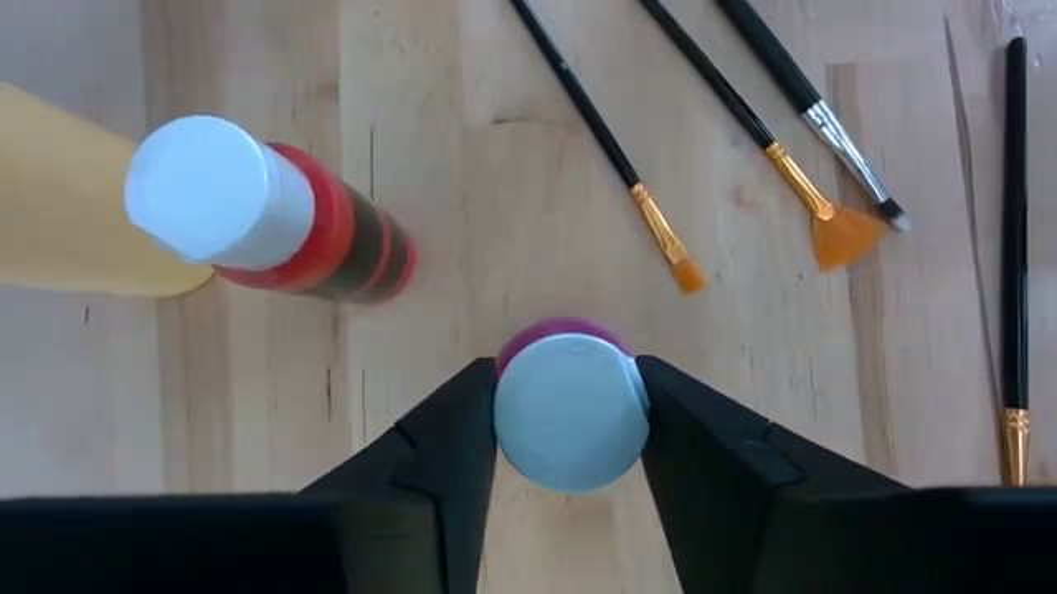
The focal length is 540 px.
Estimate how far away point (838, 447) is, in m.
0.183
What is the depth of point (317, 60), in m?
0.201
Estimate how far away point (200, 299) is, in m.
0.196
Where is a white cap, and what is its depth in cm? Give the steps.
Pixel: (218, 197)
Edge pixels: (183, 257), (254, 140)
Apparent size = sqrt((254 - 183)^2 + (257 - 140)^2) = 137 px
True size ≈ 2.5 cm
Distance from the camera = focal length * true size / apparent size = 540 * 2.5 / 137 = 9.9 cm
